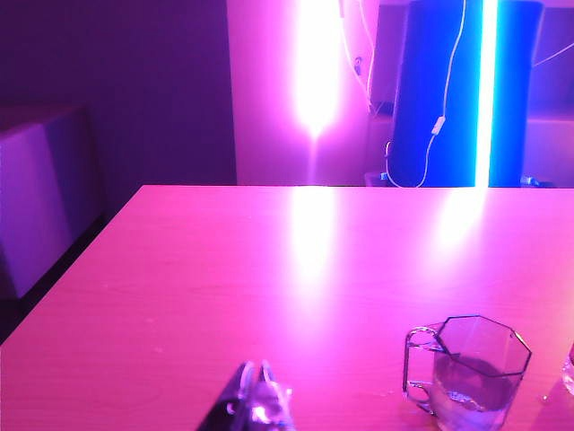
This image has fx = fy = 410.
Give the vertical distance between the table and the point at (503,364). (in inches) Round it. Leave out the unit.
3
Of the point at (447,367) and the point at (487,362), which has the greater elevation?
point at (447,367)
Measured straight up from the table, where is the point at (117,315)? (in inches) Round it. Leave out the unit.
0
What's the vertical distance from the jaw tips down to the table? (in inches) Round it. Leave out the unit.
12
